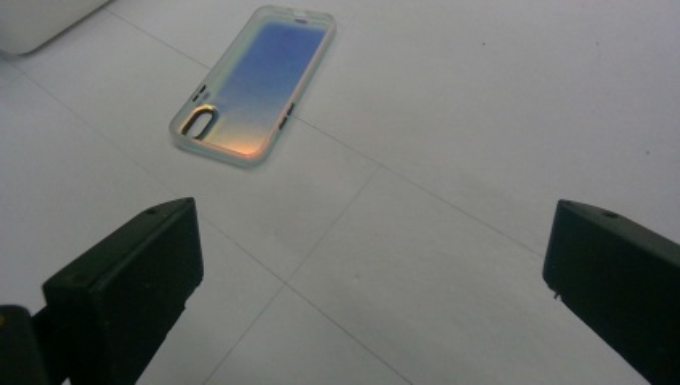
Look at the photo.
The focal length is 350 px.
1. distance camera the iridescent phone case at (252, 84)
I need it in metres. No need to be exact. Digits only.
0.27
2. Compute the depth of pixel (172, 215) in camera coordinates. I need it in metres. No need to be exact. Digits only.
0.08
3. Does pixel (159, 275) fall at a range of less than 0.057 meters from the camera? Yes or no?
no
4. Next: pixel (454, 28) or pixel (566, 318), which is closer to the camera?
pixel (566, 318)
